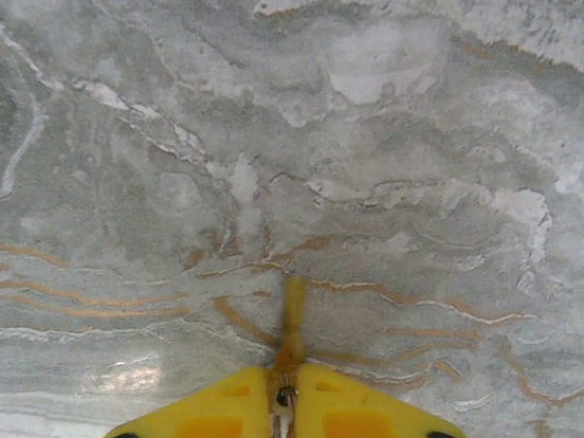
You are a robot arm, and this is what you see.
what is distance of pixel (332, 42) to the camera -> 82 millimetres, roughly.
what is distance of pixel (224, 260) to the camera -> 89 millimetres, roughly.
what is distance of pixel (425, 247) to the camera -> 91 millimetres, roughly.
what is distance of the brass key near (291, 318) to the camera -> 92 millimetres, roughly.
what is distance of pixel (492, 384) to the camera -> 98 millimetres, roughly.
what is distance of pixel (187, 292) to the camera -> 90 millimetres, roughly.
